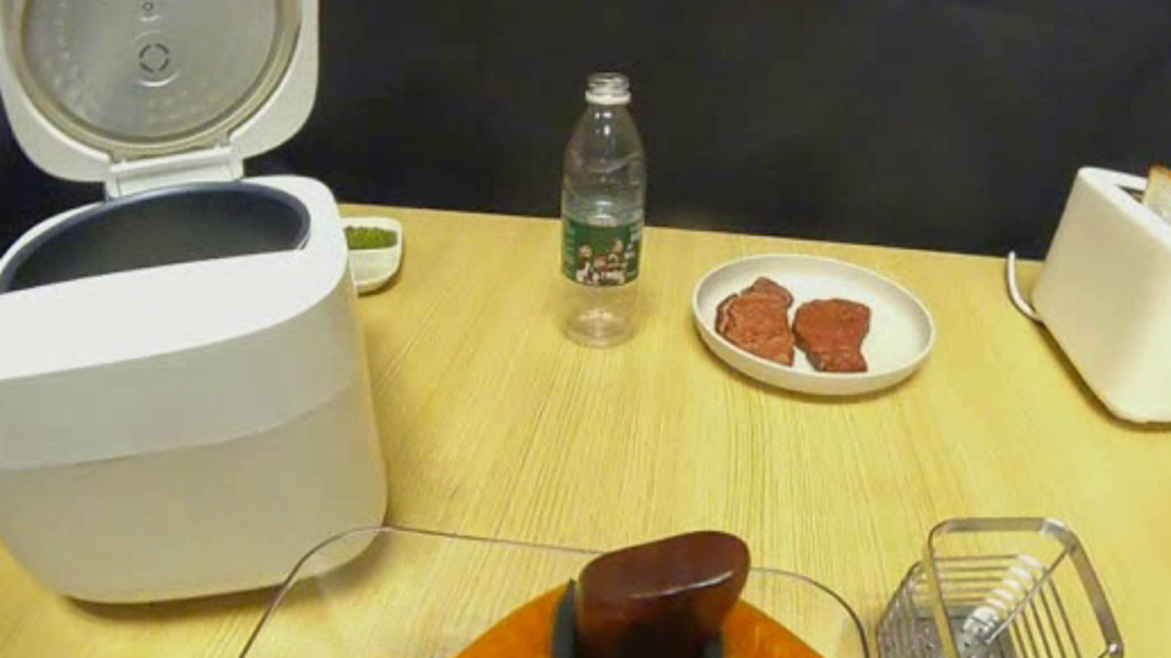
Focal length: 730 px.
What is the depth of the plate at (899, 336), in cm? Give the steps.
Real size ~ 20.6 cm
Edges: (692, 298), (929, 351)
Apparent size = sqrt((929 - 692)**2 + (351 - 298)**2) = 243 px
Distance from the camera = focal length * real size / apparent size = 730 * 20.6 / 243 = 61.9 cm
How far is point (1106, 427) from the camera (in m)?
0.458
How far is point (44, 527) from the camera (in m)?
0.224
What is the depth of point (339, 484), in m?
0.299
